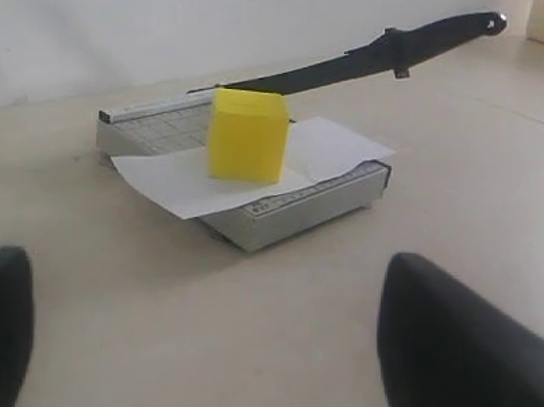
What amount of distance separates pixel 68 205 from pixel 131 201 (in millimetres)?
55

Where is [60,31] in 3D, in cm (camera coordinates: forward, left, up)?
(70.1, 23.8, 19.3)

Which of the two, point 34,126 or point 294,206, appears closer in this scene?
point 294,206

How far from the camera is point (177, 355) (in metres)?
0.416

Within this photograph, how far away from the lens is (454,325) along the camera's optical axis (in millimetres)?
97

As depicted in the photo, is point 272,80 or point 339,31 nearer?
point 272,80

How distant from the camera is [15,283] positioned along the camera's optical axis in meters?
0.106

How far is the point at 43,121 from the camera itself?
0.681 metres

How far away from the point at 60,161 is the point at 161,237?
0.158m

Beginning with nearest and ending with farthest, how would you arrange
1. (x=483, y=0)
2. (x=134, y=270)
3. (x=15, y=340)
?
(x=15, y=340) → (x=134, y=270) → (x=483, y=0)

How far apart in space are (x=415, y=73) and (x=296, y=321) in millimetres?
659

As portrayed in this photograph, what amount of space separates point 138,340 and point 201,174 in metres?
0.175

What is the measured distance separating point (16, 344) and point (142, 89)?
727mm

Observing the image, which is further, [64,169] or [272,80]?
[272,80]

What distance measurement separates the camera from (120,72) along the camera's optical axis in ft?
2.590

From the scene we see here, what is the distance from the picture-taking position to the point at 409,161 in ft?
2.397

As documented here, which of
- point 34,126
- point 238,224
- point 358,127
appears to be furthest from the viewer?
point 358,127

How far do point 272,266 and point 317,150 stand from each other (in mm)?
159

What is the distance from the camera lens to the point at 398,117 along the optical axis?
2.770ft

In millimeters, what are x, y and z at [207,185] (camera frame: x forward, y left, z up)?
(537, 54, 15)

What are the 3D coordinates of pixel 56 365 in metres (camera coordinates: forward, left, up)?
(0.391, 0.129, -0.097)

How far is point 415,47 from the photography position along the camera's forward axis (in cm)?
57.1

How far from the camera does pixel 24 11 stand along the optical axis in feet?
2.167
